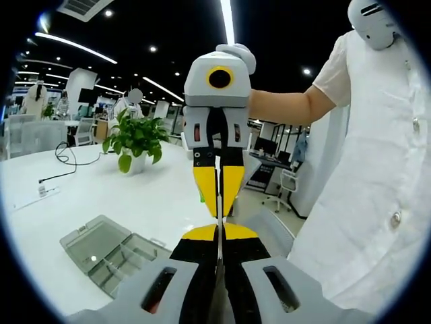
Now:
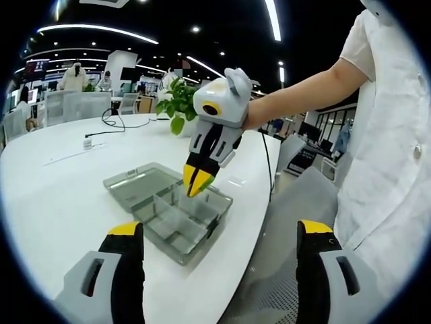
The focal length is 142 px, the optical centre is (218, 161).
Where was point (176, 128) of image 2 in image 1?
[124, 166]
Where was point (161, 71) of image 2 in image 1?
[118, 92]
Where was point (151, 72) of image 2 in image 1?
[108, 93]
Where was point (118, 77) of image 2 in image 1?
[77, 99]
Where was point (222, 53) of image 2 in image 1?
[177, 73]
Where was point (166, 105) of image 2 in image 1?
[113, 141]
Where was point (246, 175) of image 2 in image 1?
[197, 214]
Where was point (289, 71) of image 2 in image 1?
hidden
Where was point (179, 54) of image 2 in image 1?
[135, 74]
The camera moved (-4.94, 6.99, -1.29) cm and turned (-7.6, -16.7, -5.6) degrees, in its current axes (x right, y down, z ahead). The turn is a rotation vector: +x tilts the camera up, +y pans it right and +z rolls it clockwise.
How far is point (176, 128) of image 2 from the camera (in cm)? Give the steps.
In image 1: (124, 166)
Lens distortion: too large to triangulate
Estimated depth ~ 67.5 cm
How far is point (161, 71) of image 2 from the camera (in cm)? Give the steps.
In image 1: (118, 92)
Lens distortion: too large to triangulate
Estimated depth ~ 453.7 cm
